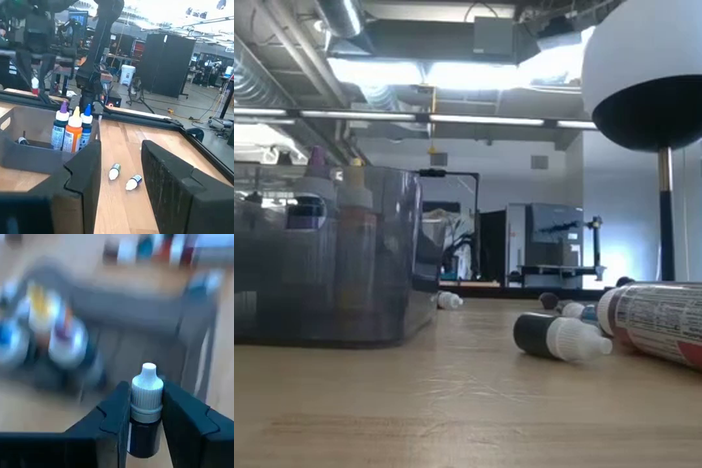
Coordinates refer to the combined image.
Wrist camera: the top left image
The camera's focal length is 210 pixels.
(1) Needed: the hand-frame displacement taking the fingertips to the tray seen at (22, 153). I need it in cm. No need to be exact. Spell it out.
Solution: fourteen centimetres to the left, then thirteen centimetres down, then twenty-one centimetres forward
